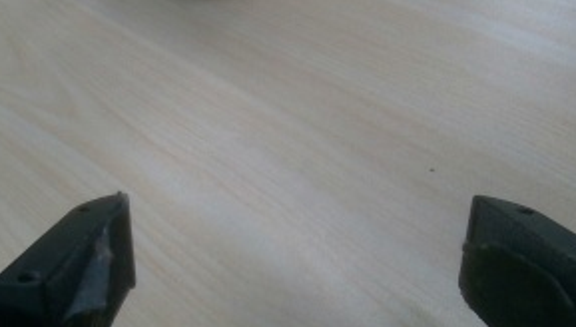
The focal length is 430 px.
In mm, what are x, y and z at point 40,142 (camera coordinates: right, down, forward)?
(-104, -9, 176)

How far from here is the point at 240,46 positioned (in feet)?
0.645

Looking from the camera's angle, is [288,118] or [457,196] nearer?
[457,196]

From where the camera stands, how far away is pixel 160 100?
18.3cm

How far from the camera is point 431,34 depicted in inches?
7.51

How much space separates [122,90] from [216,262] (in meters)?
0.094

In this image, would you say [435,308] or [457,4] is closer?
[435,308]

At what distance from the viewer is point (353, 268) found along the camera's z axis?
13.7 cm

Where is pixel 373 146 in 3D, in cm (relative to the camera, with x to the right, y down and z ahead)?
(3.1, -0.6, 16.2)

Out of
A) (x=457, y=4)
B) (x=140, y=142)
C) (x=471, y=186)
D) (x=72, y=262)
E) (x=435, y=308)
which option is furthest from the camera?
(x=457, y=4)

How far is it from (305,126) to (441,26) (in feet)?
0.252

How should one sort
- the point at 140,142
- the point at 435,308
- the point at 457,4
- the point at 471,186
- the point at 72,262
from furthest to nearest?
the point at 457,4 > the point at 140,142 > the point at 471,186 > the point at 435,308 > the point at 72,262

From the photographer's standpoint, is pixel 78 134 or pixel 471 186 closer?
pixel 471 186

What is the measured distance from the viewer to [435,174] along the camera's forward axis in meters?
0.154

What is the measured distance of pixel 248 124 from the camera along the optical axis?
0.172 m

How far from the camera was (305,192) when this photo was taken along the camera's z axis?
15.4 cm

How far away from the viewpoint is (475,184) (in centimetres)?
15.1

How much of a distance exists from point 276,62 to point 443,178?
84 mm

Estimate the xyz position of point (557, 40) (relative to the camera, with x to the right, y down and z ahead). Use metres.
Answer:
(0.107, -0.049, 0.184)

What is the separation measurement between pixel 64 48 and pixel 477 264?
7.99 inches

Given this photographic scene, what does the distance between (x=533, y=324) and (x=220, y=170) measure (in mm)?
111

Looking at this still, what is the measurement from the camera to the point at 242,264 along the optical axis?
0.461 feet
